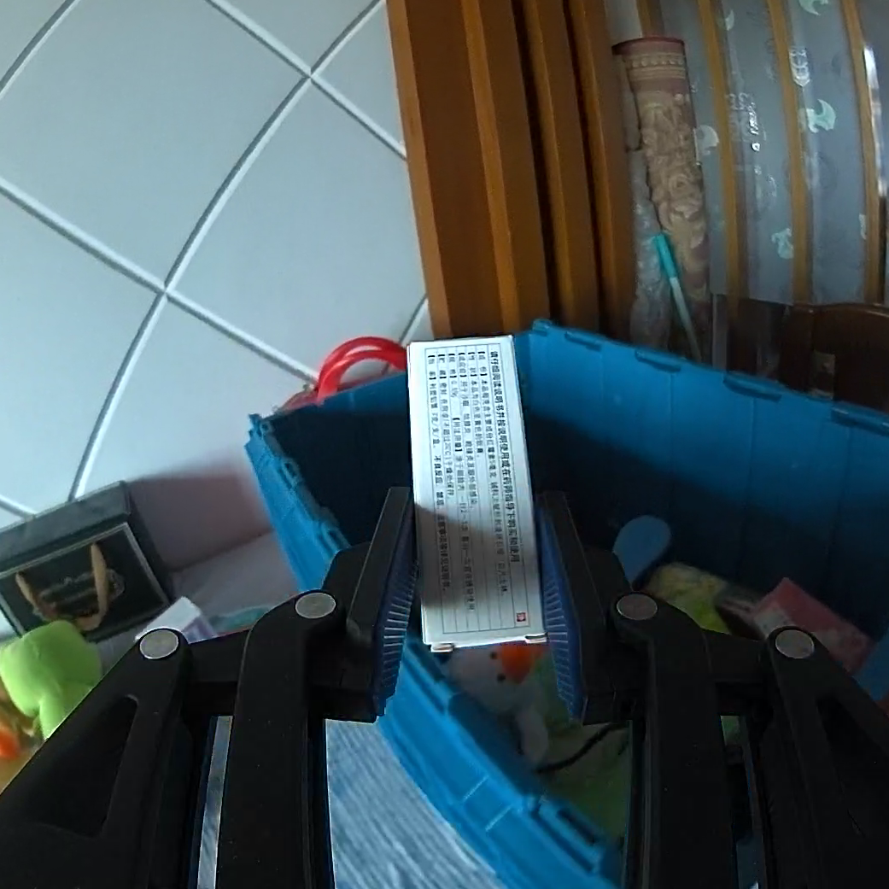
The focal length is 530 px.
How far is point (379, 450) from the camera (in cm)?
61.9
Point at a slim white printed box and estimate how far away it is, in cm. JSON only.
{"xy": [471, 476], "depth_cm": 11.3}
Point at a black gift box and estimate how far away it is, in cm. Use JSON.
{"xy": [49, 546], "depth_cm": 51.5}
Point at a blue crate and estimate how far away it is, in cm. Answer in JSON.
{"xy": [766, 480], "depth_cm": 44.5}
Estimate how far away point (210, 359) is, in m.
0.753
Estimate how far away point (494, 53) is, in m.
0.791
